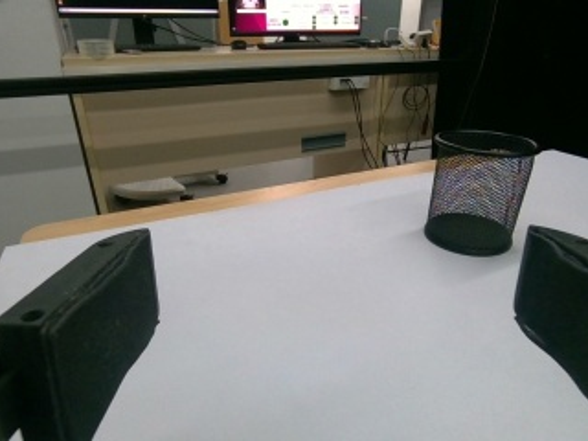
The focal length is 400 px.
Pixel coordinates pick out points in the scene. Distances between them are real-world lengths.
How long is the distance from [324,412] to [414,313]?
0.363 ft

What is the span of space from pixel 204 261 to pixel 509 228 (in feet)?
0.92

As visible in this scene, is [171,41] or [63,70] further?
[171,41]

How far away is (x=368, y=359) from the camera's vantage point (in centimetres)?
25.1

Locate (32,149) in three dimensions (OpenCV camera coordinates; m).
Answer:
(-0.809, -0.218, 1.225)

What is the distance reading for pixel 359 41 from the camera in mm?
1801

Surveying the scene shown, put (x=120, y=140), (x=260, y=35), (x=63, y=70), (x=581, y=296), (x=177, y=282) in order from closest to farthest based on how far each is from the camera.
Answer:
(x=581, y=296)
(x=177, y=282)
(x=63, y=70)
(x=120, y=140)
(x=260, y=35)

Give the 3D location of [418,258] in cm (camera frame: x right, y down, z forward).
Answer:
(11.3, 3.5, 36.4)

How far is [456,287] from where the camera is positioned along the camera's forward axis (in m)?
0.32

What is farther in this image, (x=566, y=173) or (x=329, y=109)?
(x=329, y=109)

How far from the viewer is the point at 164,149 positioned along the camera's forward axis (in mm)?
1446

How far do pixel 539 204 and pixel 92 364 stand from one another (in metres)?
0.52

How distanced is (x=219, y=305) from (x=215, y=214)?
0.564 ft

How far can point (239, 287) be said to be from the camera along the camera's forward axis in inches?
12.75

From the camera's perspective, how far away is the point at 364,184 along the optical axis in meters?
0.54

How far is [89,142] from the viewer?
1.31m

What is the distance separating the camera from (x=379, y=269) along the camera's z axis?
0.35m
